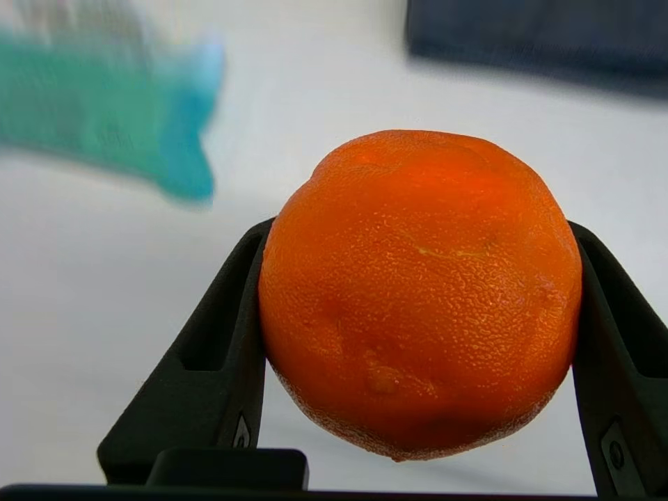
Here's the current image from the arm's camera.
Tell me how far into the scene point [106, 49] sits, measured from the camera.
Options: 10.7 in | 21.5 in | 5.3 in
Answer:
10.7 in
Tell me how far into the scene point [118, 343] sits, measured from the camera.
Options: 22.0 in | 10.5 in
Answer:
10.5 in
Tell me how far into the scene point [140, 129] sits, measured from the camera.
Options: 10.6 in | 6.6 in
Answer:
10.6 in
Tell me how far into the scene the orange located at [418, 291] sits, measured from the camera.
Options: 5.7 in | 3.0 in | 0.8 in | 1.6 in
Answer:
3.0 in
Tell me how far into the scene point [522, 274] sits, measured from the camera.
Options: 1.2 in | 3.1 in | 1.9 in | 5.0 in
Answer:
3.1 in
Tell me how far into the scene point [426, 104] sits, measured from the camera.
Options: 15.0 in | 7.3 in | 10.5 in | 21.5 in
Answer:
10.5 in
